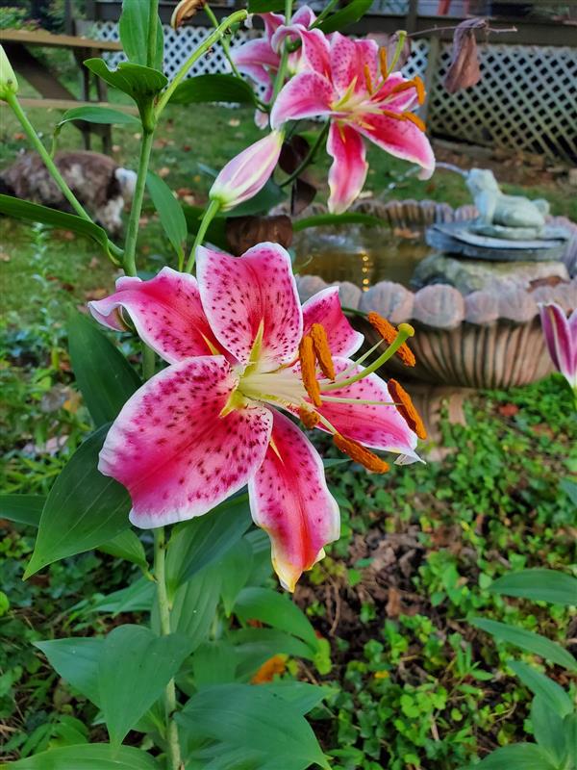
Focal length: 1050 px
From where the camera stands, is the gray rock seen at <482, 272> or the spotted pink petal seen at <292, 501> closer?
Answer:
the spotted pink petal
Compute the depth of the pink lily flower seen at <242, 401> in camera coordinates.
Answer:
approx. 504 millimeters
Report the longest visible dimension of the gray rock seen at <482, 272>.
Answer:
approx. 212 millimeters
